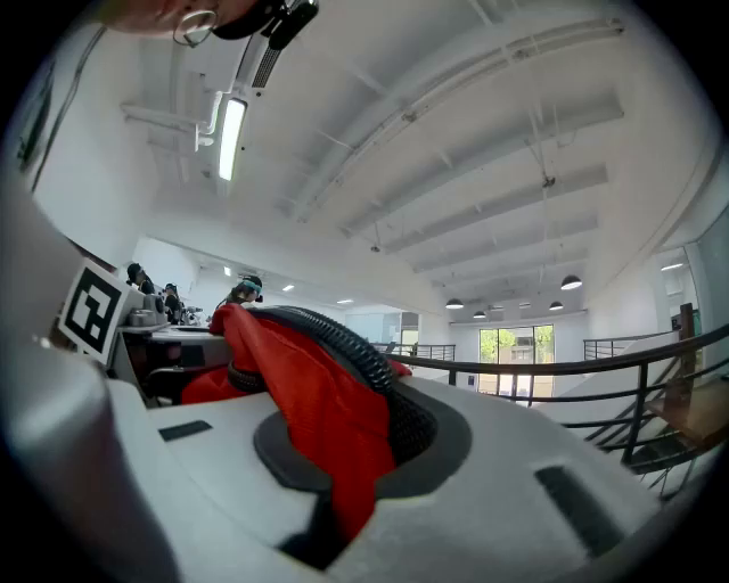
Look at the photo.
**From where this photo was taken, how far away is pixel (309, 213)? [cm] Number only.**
328.5

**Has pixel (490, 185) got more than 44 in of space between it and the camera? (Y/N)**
Y

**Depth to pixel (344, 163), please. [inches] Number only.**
83.1

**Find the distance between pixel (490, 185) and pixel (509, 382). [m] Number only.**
8.394

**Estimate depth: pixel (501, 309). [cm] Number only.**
593.9

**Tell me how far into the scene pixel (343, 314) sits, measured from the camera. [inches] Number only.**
375.7

